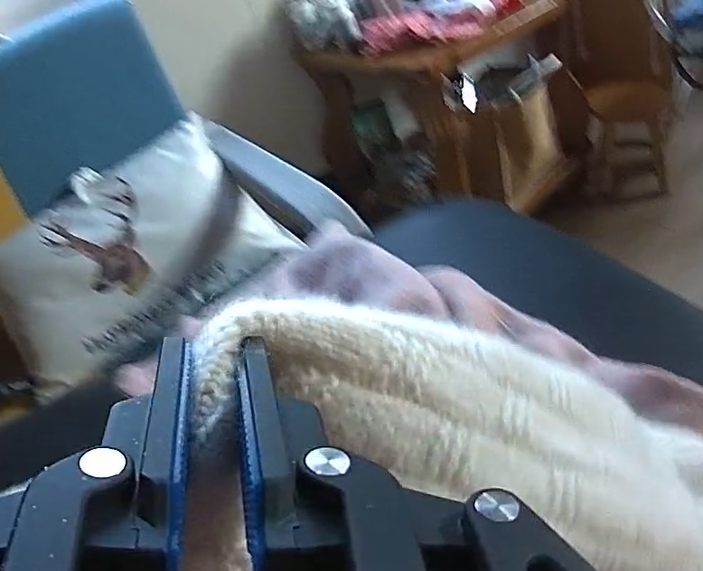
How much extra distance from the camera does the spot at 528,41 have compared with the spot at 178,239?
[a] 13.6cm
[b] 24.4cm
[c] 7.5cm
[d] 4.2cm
b
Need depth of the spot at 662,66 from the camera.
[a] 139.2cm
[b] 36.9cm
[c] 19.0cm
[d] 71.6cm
a
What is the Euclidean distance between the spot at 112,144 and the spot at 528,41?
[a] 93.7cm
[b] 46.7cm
a
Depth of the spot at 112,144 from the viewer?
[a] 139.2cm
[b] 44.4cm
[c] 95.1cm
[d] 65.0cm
c
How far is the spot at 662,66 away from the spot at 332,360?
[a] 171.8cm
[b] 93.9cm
a
